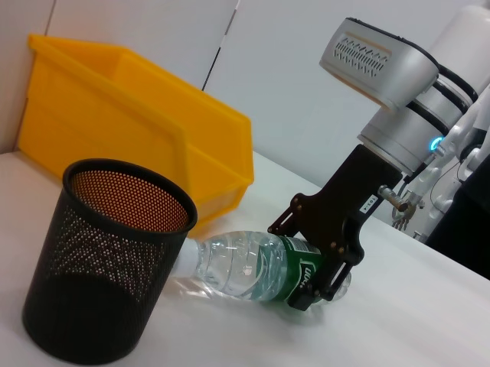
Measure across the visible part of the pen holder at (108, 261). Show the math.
True size ≈ 7.7 cm
Opposite edges: (43, 245), (165, 282)
Size in the image = sqrt((165 - 43)^2 + (282 - 245)^2) = 127 px
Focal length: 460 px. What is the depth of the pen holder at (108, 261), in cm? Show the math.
Depth = focal length * true size / size in the image = 460 * 7.7 / 127 = 27.9 cm
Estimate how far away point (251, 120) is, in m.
0.851
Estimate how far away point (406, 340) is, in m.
0.480
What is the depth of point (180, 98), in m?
0.541
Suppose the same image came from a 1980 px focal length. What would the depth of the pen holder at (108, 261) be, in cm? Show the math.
Depth = focal length * true size / size in the image = 1980 * 7.7 / 127 = 120.0 cm
